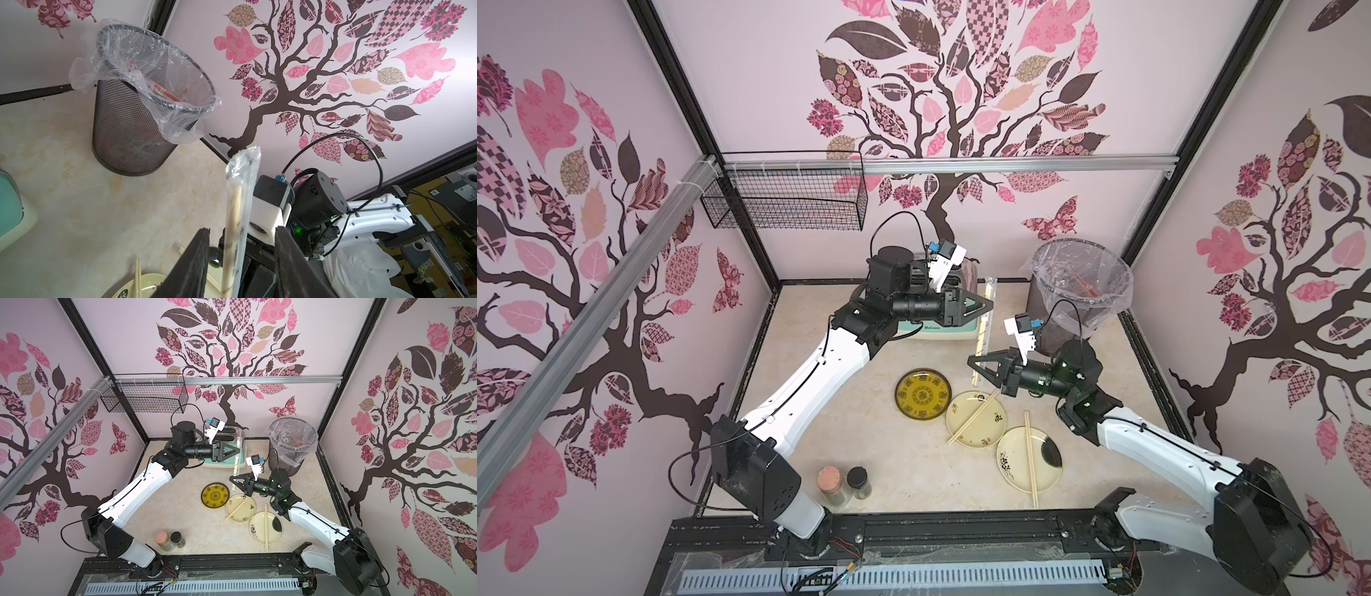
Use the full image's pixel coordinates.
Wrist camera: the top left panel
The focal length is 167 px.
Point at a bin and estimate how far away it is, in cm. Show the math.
Pixel: (124, 138)
Edges: (96, 98), (219, 101)
Span in the image = √((219 − 96)² + (101 − 98)²) = 123 px
True span ≈ 24.9 cm
Depth = focal length × true span / span in the image = 167 × 24.9 / 123 = 33.8 cm
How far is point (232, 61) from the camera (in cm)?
61.9
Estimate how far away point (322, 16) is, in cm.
49.7
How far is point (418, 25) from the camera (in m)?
0.451
